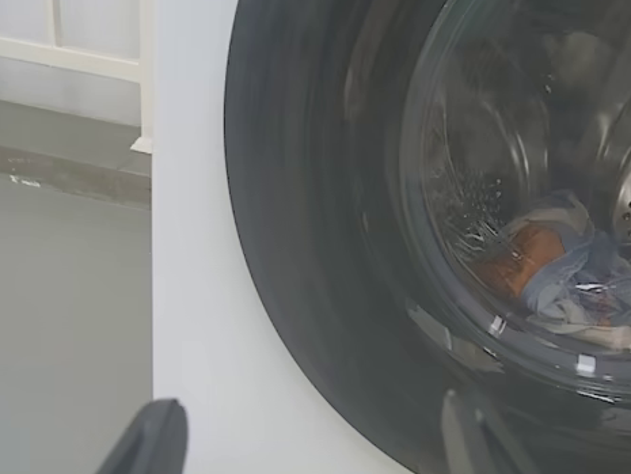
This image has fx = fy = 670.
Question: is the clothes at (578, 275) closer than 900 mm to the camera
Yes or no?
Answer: Yes.

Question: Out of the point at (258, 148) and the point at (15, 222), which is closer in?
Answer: point at (258, 148)

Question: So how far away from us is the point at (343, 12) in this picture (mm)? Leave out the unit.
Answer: 344

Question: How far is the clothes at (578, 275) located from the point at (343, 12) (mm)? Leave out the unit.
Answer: 259

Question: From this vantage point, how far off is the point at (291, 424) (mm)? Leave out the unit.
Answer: 472

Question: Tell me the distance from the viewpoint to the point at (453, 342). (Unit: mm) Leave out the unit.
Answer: 424

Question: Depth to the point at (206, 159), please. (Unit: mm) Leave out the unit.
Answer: 406

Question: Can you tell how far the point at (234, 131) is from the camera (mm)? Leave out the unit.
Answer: 368

